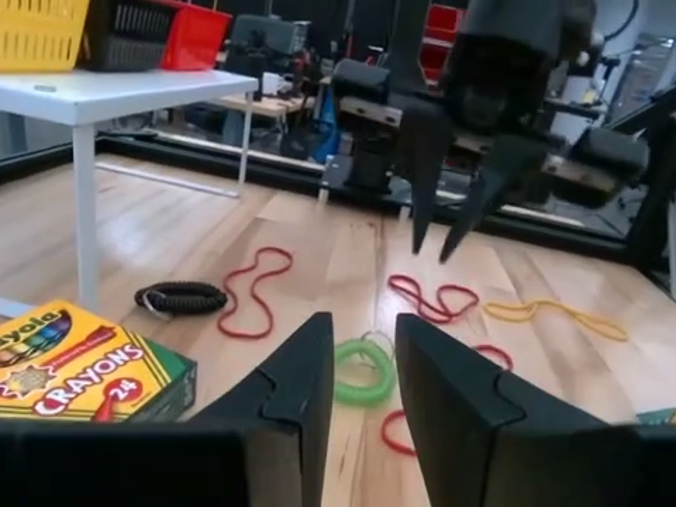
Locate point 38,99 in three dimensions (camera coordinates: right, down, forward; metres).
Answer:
(-0.143, -0.074, 0.213)

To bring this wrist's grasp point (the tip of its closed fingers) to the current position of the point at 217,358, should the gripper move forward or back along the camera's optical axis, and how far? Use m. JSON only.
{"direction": "forward", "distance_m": 0.163}

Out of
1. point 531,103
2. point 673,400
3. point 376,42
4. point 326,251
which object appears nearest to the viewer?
point 531,103

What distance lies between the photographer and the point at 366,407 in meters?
0.260

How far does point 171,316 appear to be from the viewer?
0.302 metres

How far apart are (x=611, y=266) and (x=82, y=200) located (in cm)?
59.2

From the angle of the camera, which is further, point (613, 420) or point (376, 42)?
point (376, 42)

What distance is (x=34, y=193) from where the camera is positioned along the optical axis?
446 mm

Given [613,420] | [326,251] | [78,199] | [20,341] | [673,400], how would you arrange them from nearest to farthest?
[20,341] < [78,199] < [613,420] < [673,400] < [326,251]

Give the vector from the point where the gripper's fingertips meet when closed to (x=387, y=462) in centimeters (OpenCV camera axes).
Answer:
(1.8, 8.4, 11.7)

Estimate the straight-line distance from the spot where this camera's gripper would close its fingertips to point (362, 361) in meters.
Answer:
0.196

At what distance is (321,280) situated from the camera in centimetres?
39.2

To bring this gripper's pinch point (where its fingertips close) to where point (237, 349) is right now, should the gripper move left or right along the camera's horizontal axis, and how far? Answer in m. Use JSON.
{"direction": "left", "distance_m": 0.070}

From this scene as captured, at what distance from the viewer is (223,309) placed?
322mm

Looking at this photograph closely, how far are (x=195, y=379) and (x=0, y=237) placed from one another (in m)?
0.247

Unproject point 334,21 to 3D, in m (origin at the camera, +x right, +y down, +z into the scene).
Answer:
(-0.031, -1.795, 3.534)

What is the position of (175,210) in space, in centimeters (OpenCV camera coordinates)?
(-17.1, -4.5, 47.3)

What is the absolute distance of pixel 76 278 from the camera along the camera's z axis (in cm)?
32.3

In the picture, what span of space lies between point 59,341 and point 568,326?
0.387 m

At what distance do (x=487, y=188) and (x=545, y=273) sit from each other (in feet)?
0.973

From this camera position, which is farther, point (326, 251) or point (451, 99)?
point (326, 251)

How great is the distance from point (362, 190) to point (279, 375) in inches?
20.98

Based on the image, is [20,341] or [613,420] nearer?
[20,341]

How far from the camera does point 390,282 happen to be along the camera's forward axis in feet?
1.354

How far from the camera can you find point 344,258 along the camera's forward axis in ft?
1.457

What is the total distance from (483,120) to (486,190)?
0.143 ft

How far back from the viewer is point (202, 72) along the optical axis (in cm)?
45.4
